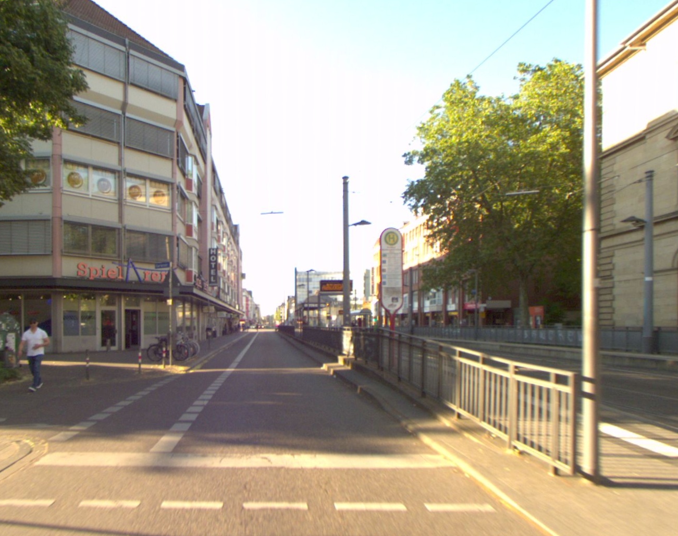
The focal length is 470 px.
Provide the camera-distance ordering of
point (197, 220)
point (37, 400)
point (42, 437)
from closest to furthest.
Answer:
point (42, 437), point (37, 400), point (197, 220)

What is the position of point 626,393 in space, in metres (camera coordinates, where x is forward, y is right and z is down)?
(10.85, 5.65, 2.63)

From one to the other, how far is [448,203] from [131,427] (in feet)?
111

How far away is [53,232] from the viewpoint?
20.7 m

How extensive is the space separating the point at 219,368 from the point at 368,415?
1031 cm

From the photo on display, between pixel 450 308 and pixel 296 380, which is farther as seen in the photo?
pixel 450 308

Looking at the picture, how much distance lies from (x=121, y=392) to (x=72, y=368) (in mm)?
5740

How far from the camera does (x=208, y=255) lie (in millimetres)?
36305

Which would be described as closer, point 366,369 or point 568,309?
point 366,369

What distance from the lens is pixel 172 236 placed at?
2595 cm

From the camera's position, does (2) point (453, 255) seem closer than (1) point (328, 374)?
No

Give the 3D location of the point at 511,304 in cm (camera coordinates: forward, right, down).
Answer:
(5390, 1700, 411)

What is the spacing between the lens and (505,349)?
78.0ft

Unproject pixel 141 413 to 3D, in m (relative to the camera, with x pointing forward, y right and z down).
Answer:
(7.77, -3.57, 2.59)

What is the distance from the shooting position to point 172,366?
1603 centimetres

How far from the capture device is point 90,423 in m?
6.86

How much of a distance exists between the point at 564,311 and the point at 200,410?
4591cm

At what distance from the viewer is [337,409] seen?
27.9 feet

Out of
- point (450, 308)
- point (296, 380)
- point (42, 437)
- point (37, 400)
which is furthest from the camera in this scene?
point (450, 308)

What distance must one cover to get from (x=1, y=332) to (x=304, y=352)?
569 inches

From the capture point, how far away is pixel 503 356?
20446 mm

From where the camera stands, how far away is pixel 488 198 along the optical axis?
136ft

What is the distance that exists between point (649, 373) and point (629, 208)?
54.7ft
